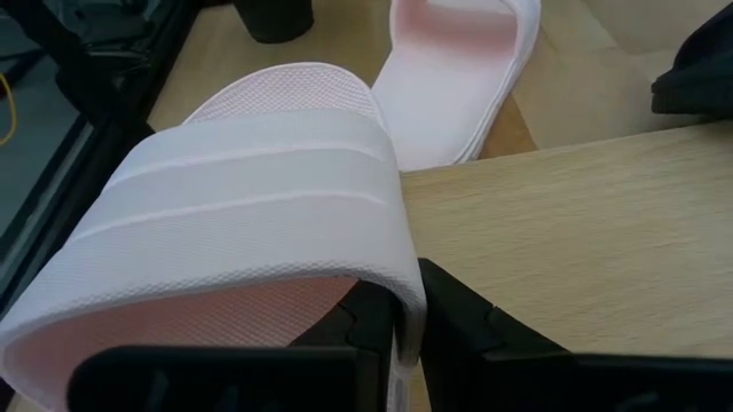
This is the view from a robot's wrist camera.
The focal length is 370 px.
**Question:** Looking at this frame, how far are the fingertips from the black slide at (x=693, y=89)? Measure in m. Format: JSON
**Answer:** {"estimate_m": 0.169}

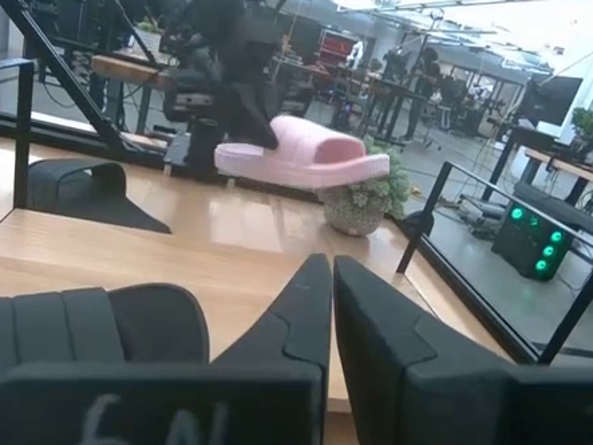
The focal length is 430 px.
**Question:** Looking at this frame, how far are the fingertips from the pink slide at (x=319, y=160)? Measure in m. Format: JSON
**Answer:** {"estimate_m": 0.340}

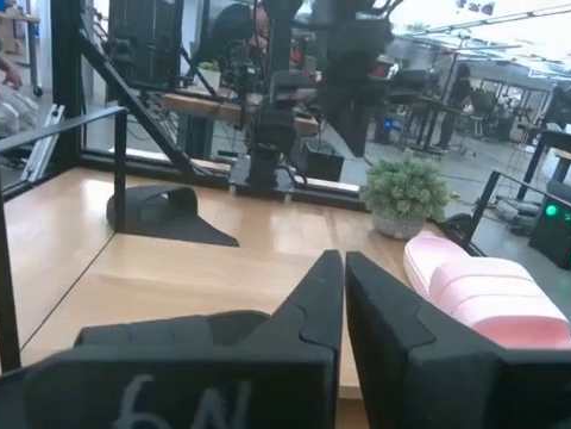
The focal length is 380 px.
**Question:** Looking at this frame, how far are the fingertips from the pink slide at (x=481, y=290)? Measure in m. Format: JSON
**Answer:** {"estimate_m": 0.250}

